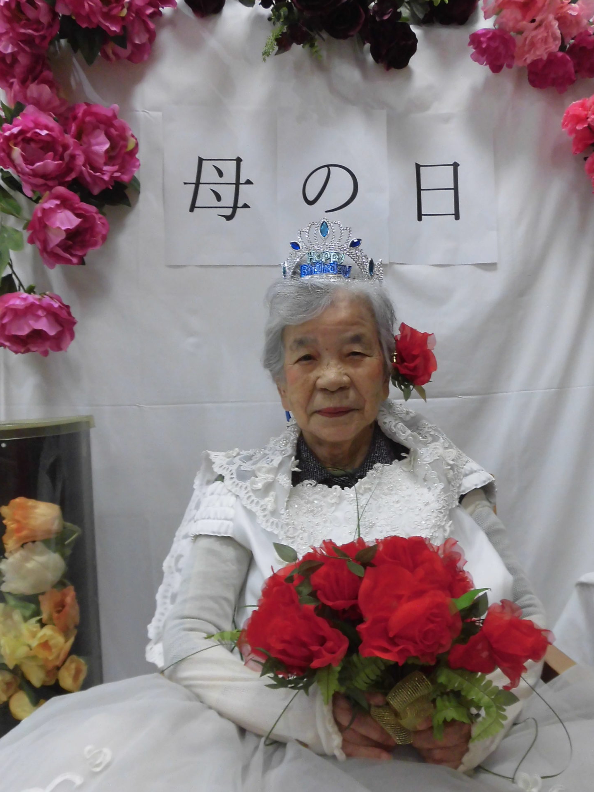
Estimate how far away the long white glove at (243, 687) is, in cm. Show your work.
Endpoints: (202, 535), (323, 754)
Real size ~ 31.2 cm
Size in pixels = sqrt((323 - 202)**2 + (754 - 535)**2) = 250 px
Focal length ~ 730 px
Distance from the camera = focal length * real size / size in pixels = 730 * 31.2 / 250 = 91.1 cm
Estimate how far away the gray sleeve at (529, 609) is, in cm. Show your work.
Endpoints: (480, 489), (482, 762)
Real size ~ 34.9 cm
Size in pixels = sqrt((482 - 480)**2 + (762 - 489)**2) = 273 px
Distance from the camera = focal length * real size / size in pixels = 730 * 34.9 / 273 = 93.3 cm
